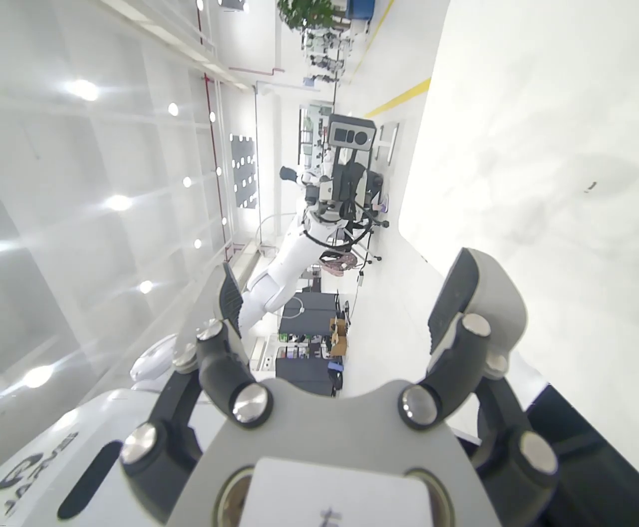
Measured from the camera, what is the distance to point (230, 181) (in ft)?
23.926

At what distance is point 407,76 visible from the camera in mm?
2409

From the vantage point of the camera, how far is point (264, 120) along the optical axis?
6.731 metres

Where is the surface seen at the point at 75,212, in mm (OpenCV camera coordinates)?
(-4299, -551, 3627)

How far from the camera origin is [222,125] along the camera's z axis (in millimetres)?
6788

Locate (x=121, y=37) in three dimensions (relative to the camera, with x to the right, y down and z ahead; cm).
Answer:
(-402.5, -386.6, 408.4)

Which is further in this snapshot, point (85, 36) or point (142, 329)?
point (142, 329)

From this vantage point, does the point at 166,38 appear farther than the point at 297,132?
No

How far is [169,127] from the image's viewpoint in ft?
17.369

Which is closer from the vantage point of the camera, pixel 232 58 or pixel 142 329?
pixel 142 329

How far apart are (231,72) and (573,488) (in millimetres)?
8395

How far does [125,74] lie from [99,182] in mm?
2158

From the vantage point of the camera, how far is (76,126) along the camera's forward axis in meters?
3.552

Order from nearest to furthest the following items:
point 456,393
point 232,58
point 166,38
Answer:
point 456,393
point 166,38
point 232,58

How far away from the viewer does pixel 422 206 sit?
0.565 m

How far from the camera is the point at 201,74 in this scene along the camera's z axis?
6.280m

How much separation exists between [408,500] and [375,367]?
124.94 inches

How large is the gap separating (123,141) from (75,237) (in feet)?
6.495

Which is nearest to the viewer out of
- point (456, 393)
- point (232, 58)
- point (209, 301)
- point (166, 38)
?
point (456, 393)

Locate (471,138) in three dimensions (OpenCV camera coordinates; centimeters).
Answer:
(24.1, -19.6, 40.4)

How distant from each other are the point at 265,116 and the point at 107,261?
536.1cm

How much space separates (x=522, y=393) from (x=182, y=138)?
7451mm

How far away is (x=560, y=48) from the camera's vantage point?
262 mm
